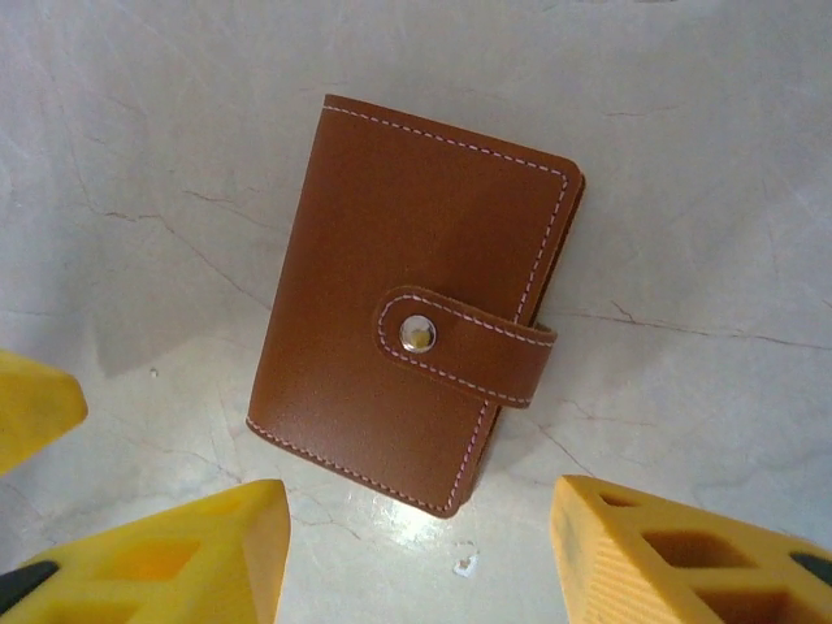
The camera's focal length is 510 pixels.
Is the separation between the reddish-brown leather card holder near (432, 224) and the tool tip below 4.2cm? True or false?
False.

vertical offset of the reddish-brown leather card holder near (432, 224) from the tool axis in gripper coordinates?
Up: 3.4cm.

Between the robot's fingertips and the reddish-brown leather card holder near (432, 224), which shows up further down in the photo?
The robot's fingertips.

